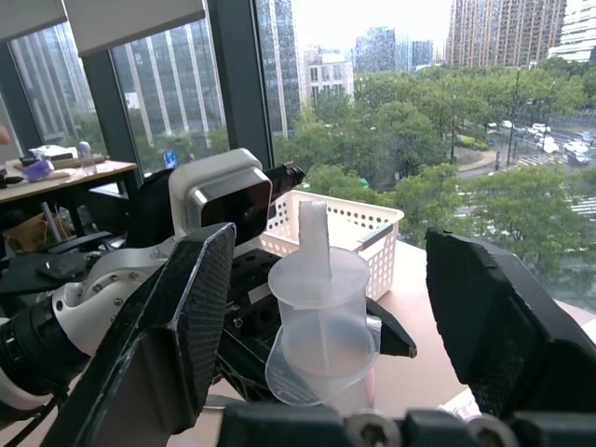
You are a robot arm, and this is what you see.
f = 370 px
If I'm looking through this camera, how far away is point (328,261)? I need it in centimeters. 12.9 centimeters
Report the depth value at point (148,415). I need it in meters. 0.063 meters
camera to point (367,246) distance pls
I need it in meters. 0.453 meters
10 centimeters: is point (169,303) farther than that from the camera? no
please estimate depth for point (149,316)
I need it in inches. 2.5 inches
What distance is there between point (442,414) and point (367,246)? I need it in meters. 0.406 meters
